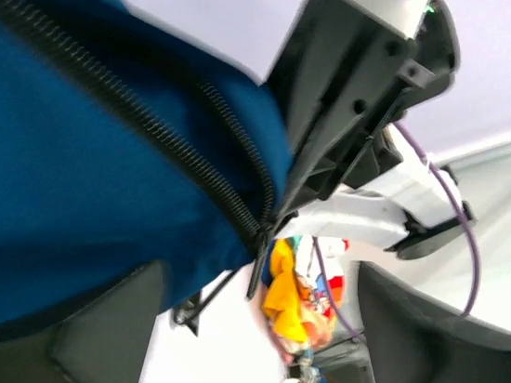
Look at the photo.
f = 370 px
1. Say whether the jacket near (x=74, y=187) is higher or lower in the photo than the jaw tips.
higher
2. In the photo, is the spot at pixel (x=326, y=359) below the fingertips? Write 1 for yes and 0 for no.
1
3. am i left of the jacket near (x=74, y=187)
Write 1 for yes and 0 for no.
0
